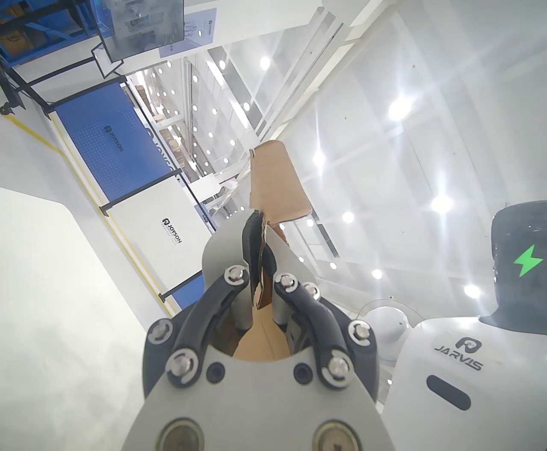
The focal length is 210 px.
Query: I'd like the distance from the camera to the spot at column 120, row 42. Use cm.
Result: 178.1 cm
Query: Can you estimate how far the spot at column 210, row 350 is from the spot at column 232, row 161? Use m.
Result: 7.472 m
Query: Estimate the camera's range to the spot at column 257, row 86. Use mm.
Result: 4773 mm
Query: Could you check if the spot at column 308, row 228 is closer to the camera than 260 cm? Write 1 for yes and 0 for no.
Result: 0
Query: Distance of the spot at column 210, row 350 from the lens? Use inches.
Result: 2.5 in
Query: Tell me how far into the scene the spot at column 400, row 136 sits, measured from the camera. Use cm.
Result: 344.5 cm
